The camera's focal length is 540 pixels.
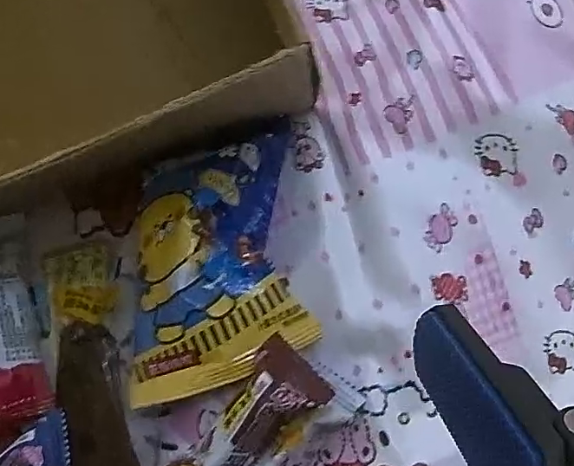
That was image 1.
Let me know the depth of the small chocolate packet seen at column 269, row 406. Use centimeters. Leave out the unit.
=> 18
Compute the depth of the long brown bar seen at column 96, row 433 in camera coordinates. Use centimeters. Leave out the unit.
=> 20
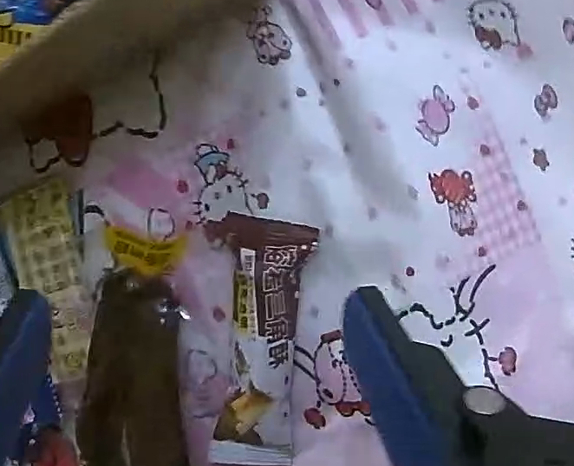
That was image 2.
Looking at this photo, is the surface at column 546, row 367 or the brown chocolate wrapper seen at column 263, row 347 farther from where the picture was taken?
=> brown chocolate wrapper seen at column 263, row 347
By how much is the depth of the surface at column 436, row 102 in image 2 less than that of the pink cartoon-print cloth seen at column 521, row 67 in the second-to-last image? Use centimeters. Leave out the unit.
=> 4
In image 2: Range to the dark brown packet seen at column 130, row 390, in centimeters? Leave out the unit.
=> 18
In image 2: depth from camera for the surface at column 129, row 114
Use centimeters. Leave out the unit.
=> 20
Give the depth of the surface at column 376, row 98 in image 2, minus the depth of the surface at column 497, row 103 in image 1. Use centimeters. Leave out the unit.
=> -3
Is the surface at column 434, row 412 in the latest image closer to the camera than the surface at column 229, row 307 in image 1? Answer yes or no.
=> yes
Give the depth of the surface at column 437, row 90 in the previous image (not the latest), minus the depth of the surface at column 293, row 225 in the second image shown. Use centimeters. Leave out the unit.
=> 3
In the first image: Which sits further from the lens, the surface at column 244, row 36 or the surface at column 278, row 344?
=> surface at column 244, row 36
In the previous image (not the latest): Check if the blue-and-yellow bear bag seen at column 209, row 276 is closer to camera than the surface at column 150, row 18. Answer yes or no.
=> yes
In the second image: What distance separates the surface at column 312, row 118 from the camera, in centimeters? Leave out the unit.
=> 18
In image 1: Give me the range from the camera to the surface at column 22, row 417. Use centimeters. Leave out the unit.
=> 20
